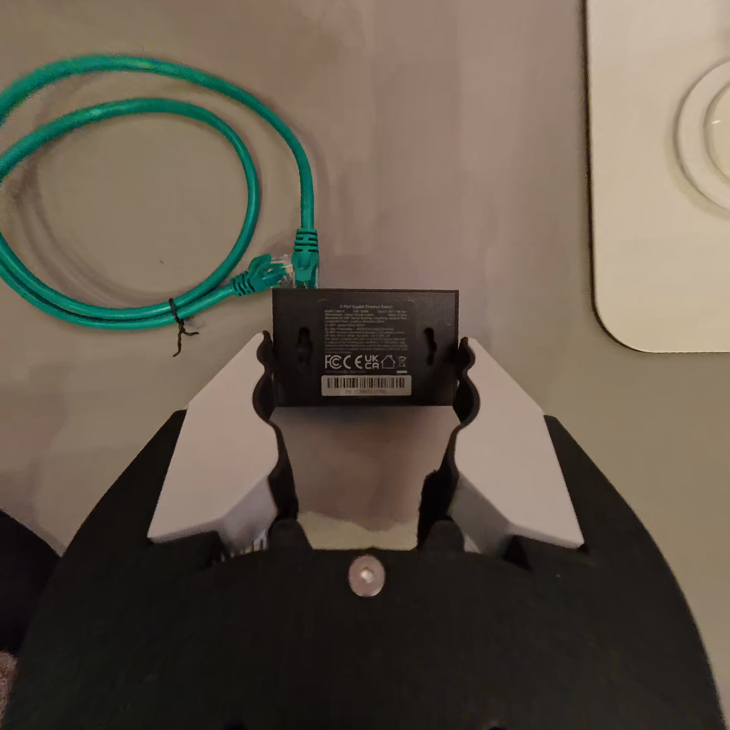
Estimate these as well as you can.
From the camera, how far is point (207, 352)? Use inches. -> It's roughly 6.8in from the lens.
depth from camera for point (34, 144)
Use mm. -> The camera is 169mm from point (34, 144).
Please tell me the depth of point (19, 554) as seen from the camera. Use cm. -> It's roughly 16.1cm from the lens.
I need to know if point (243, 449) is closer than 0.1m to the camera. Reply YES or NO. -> YES
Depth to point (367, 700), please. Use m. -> Roughly 0.038m from the viewpoint.
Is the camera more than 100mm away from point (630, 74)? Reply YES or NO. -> YES
